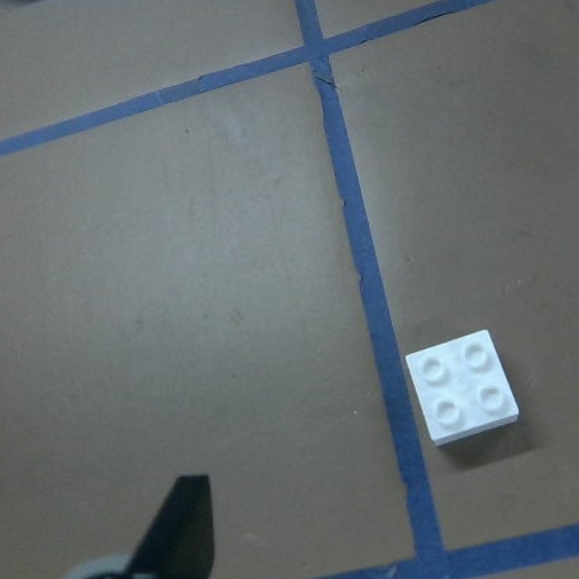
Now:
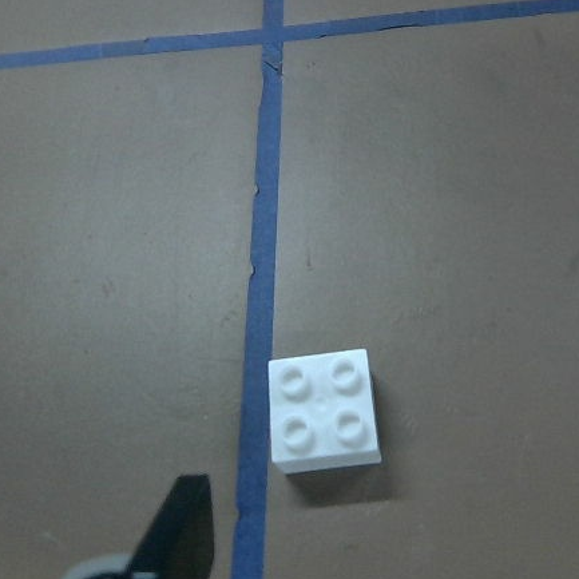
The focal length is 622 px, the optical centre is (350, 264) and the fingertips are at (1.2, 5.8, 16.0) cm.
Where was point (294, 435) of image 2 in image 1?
[446, 414]
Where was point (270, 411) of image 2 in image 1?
[418, 398]
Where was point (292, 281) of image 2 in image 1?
[397, 279]
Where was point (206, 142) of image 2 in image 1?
[284, 166]
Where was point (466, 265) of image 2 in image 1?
[550, 233]
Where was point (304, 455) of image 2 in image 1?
[458, 429]
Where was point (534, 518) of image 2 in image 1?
out of view
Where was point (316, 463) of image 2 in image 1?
[467, 433]
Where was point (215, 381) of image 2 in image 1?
[355, 380]
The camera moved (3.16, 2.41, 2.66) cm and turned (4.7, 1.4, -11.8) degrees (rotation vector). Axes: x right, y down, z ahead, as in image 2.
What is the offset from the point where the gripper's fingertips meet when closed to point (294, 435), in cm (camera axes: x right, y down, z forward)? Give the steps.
Same point in image 1: (446, 414)
Lens distortion: small
Without the rotation = (446, 414) rotated by (-4.7, -1.4, 11.8) degrees = (394, 484)
Disparity in x = 394 - 294 = 100 px
Pixels from centre = 394 - 350 = 44 px
Depth = (focal length × move right - pixels from centre × move ahead) / disparity = (622 × 3.16 - 44 × 2.66) / 100 = (1965.52 - 117.04) / 100 = 1848.48 / 100 = 18.5 cm
Right of the camera = (x - centre x) × depth / focal length = (294 - 350) × 18.5 / 622 = -1.7 cm
Down from the camera = (y - centre y) × depth / focal length = (435 - 264) × 18.5 / 622 = 5.1 cm
Offset = (right, down, depth) - fingertips = (-1.7, 5.1, 18.5) - (1.2, 5.8, 16.0) = (-2.9, -0.7, 2.5) cm
Between the fingers? no
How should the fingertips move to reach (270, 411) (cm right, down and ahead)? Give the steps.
Same point in image 1: (418, 398)
Lens distortion: small
Without the rotation = (418, 398) rotated by (-4.7, -1.4, 11.8) degrees = (369, 462)
Disparity in x = 369 - 270 = 99 px
Pixels from centre = 369 - 350 = 19 px
Depth = (focal length × move right - pixels from centre × move ahead) / disparity = (622 × 3.16 - 19 × 2.66) / 99 = (1965.52 - 50.54) / 99 = 1914.98 / 99 = 19.3 cm
Right of the camera = (x - centre x) × depth / focal length = (270 - 350) × 19.3 / 622 = -2.5 cm
Down from the camera = (y - centre y) × depth / focal length = (411 - 264) × 19.3 / 622 = 4.6 cm
Offset = (right, down, depth) - fingertips = (-2.5, 4.6, 19.3) - (1.2, 5.8, 16.0) = (-3.7, -1.2, 3.3) cm
Between the fingers? no
